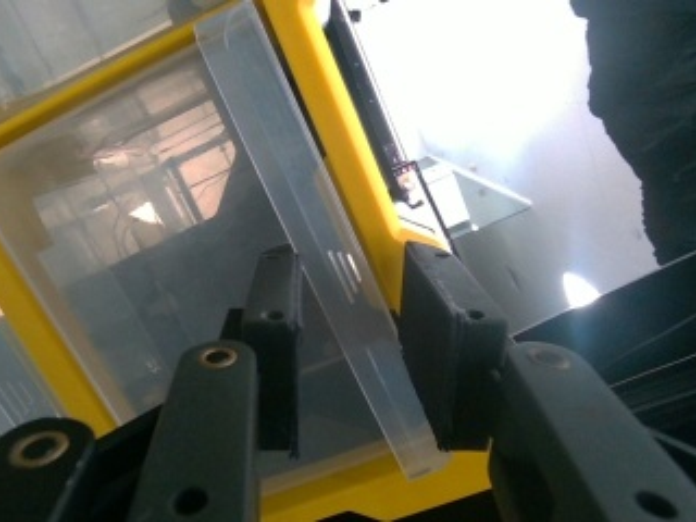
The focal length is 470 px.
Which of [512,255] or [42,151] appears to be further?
[512,255]

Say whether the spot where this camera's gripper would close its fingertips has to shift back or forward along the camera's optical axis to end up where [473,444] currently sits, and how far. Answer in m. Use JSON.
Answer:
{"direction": "back", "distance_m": 0.033}

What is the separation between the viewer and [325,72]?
0.084 m

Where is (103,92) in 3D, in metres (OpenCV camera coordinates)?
(-0.049, -0.034, 0.091)

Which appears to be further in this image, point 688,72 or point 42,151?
point 688,72

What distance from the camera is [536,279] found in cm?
288.3

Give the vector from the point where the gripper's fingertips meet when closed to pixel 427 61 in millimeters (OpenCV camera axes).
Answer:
(402, -1031, 2346)

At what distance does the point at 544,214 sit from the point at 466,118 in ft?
2.411

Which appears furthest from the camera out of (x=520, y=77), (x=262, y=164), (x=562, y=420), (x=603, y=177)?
(x=603, y=177)

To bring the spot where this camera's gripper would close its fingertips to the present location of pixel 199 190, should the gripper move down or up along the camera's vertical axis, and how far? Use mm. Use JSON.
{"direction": "up", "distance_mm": 24}

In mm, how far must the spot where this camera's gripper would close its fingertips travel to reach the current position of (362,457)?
42

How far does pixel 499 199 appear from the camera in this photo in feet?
9.385

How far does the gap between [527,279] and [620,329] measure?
172.0 centimetres

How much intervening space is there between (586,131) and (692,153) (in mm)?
1360

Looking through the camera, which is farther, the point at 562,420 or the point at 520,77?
the point at 520,77

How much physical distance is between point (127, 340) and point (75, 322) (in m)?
0.013

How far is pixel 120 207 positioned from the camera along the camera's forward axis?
99 mm

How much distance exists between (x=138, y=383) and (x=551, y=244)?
2998 millimetres

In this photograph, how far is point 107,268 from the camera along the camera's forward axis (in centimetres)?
10.4

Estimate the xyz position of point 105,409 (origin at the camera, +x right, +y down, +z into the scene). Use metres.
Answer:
(-0.060, 0.037, 0.112)

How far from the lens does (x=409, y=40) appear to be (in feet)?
7.933

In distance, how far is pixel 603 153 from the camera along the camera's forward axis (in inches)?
104.85

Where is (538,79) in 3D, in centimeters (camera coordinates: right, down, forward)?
(95.1, -91.4, 245.1)

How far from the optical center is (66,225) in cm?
9.9

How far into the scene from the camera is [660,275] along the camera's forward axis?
1251 millimetres

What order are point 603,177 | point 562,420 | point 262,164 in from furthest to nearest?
point 603,177, point 262,164, point 562,420

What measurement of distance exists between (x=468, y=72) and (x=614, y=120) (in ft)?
3.874
